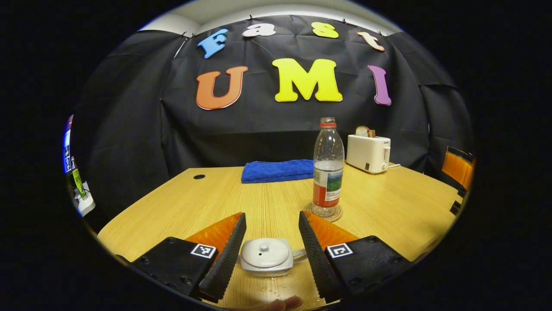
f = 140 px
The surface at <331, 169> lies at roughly 23 cm from the camera.
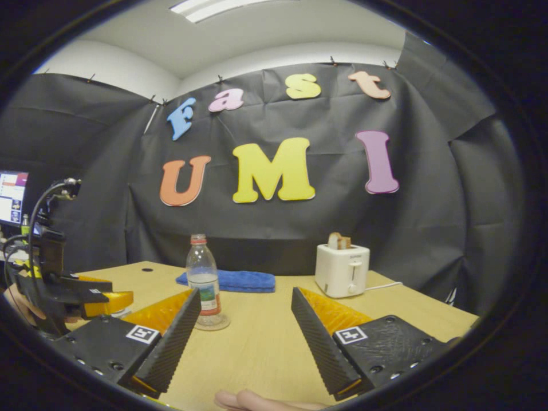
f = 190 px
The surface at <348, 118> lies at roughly 75 cm from the camera.
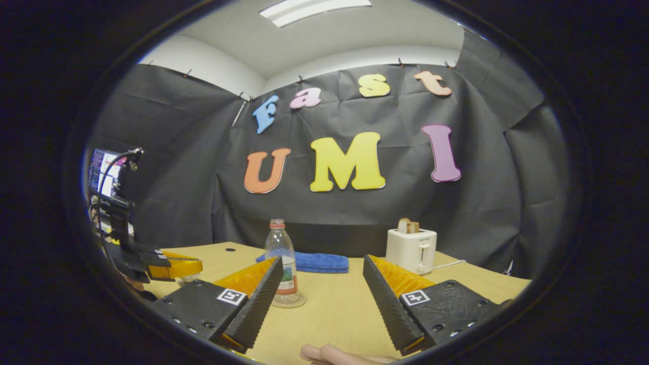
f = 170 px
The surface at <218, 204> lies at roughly 109 cm from the camera.
